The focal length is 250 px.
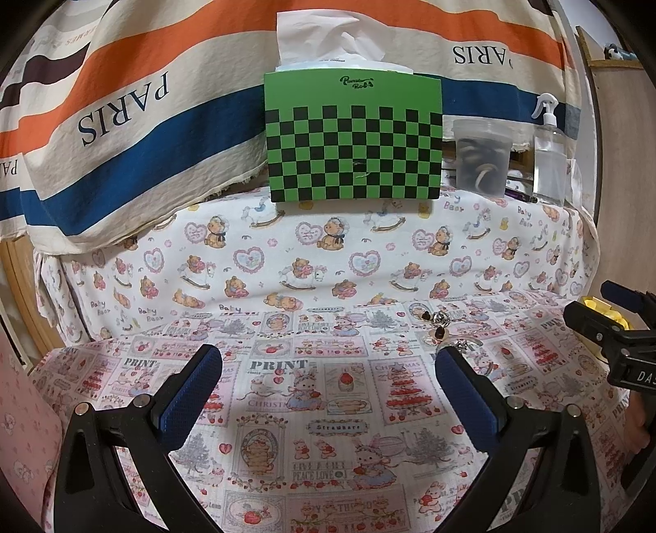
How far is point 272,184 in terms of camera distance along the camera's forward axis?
0.739 ft

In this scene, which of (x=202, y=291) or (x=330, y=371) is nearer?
(x=330, y=371)

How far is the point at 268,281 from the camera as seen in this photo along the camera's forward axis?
28.7 centimetres

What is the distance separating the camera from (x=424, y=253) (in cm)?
28.5

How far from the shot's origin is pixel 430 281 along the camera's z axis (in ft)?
1.002

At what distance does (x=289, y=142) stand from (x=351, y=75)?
0.088 m

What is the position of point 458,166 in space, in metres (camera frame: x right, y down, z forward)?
(0.186, -0.151, 0.297)

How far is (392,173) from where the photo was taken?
22.4 cm

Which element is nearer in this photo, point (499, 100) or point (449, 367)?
point (449, 367)

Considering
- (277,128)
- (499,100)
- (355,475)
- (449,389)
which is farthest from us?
(499,100)

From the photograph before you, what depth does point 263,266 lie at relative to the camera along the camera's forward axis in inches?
11.02

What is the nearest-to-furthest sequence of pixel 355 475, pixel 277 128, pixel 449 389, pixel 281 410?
pixel 449 389 → pixel 355 475 → pixel 281 410 → pixel 277 128

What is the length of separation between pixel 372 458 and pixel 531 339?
232mm

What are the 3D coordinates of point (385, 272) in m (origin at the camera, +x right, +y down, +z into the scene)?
(0.069, -0.002, 0.291)

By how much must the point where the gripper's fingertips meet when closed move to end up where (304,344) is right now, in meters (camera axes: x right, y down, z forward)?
(-0.022, 0.037, 0.118)

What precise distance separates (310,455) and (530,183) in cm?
52.6

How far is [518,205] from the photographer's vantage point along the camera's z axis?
0.863 ft

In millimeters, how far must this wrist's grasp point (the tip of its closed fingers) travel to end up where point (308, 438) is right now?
86

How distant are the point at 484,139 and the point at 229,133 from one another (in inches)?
12.32

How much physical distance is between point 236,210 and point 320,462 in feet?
0.814

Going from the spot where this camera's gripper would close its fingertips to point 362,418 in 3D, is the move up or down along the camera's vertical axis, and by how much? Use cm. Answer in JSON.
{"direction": "down", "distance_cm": 7.5}

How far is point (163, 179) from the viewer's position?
221 millimetres

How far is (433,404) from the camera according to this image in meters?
0.173

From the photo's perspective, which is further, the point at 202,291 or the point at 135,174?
the point at 202,291

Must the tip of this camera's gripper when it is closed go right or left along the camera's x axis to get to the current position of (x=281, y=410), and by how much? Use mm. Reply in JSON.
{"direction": "left", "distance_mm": 34}

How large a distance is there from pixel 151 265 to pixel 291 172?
21.3cm

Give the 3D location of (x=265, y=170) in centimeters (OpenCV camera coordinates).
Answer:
(-7.9, -13.4, 30.3)
